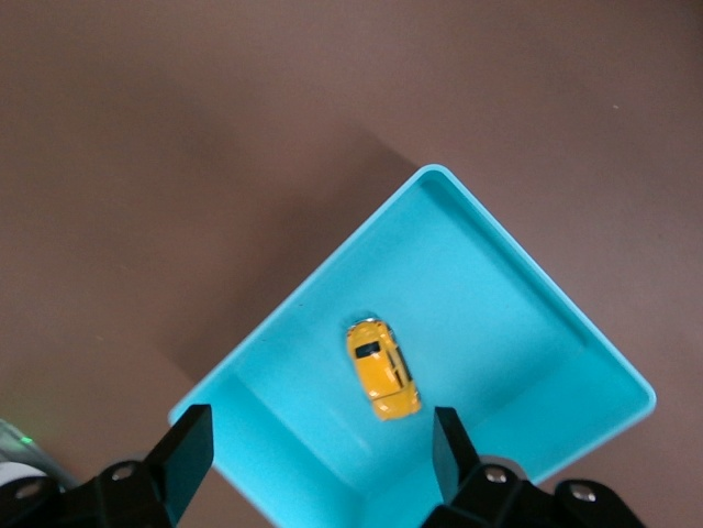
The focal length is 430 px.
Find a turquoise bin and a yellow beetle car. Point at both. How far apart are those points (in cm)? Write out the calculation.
Turquoise bin: pixel (499, 347), depth ≈ 41.4 cm
Yellow beetle car: pixel (371, 347), depth ≈ 39.8 cm
Difference across the image ≈ 12.5 cm
Depth difference = 41.4 - 39.8 = 1.6 cm
Distance = √(difference across the image² + depth difference²) = √(12.5² + 1.6²) = 12.6 cm
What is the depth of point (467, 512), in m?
0.09
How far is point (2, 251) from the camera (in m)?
0.48
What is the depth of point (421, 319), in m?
0.42
